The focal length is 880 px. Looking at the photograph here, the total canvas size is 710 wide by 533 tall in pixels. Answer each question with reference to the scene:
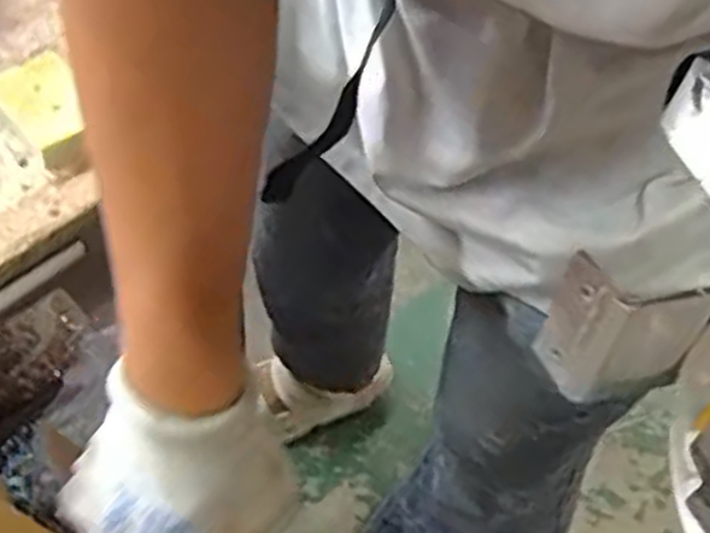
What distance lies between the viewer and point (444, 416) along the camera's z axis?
0.71 metres

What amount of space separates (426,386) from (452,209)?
81.6 centimetres

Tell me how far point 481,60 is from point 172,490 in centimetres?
25.6

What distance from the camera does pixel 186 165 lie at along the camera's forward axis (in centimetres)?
36.5

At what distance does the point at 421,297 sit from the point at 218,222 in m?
1.04

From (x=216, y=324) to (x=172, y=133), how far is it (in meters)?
0.08

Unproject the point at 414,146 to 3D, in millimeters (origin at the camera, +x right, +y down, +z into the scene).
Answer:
(32, -71, 536)

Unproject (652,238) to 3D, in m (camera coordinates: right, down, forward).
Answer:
(0.160, -0.015, 0.522)

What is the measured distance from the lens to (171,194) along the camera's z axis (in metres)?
0.36

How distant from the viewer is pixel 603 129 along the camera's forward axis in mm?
473

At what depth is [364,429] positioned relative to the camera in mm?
1277

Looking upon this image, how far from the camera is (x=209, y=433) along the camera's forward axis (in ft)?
1.24

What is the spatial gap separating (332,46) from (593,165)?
0.578ft

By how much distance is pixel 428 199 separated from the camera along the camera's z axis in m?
0.56

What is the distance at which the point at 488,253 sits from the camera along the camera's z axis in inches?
22.09

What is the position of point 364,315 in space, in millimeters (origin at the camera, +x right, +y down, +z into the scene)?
(7, 55, 1006)

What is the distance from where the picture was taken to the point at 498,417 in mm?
648

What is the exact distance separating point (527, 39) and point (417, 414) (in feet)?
3.04
